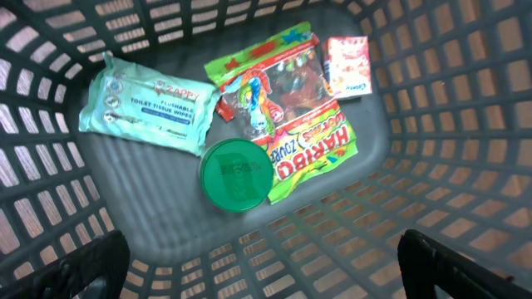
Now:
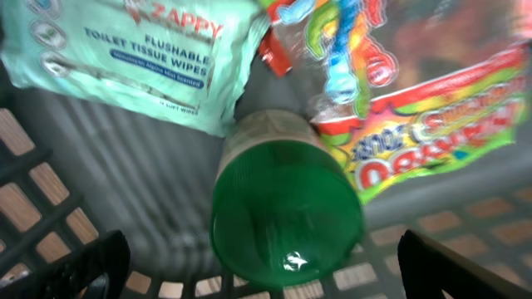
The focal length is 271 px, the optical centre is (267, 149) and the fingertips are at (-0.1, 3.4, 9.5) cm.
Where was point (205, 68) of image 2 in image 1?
[191, 114]
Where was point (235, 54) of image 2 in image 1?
[205, 108]
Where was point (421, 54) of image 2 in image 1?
[292, 105]
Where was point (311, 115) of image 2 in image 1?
[246, 138]
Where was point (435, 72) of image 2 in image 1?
[301, 113]
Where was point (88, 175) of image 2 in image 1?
[109, 190]
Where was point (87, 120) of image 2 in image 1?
[114, 153]
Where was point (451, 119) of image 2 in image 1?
[316, 134]
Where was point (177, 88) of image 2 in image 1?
[175, 125]
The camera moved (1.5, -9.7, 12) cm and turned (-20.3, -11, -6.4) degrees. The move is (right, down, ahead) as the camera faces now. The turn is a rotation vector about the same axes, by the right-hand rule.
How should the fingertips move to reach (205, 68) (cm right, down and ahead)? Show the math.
Match in image 1: (191, 114)
Lens distortion: small
With the camera's turn undone = (191, 114) rotated by (20.3, 11, 6.4) degrees = (250, 4)
Shift in y = 4 − 68 = -64 px
Pixels from centre = 4 − 149 = -145 px
Depth = (focal length × move down − pixels from centre × move ahead) / shift = (271 × (-9.7) − (-145) × 12) / (-64) = (-2628.7 − (-1740)) / (-64) = -888.7 / (-64) = 13.9 cm
Right of the camera = (x − centre x) × depth / focal length = (205 − 267) × 13.9 / 271 = -3.2 cm
Down from the camera = (y − centre y) × depth / focal length = (68 − 149) × 13.9 / 271 = -4.2 cm
From the fingertips = (right, down, depth) − fingertips = (-3.2, -4.2, 13.9) − (-0.1, 3.4, 9.5) = (-3.1, -7.6, 4.4) cm
Between the fingers? no
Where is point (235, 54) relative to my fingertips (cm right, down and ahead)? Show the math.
Match in image 1: (205, 108)
Lens distortion: small
With the camera's turn undone = (205, 108) rotated by (20.3, 11, 6.4) degrees = (265, -3)
Shift in y = -3 − 54 = -57 px
Pixels from centre = -3 − 149 = -152 px
Depth = (focal length × move down − pixels from centre × move ahead) / shift = (271 × (-9.7) − (-152) × 12) / (-57) = (-2628.7 − (-1824)) / (-57) = -804.7 / (-57) = 14.1 cm
Right of the camera = (x − centre x) × depth / focal length = (235 − 267) × 14.1 / 271 = -1.7 cm
Down from the camera = (y − centre y) × depth / focal length = (54 − 149) × 14.1 / 271 = -4.9 cm
From the fingertips = (right, down, depth) − fingertips = (-1.7, -4.9, 14.1) − (-0.1, 3.4, 9.5) = (-1.6, -8.3, 4.6) cm
Between the fingers? no
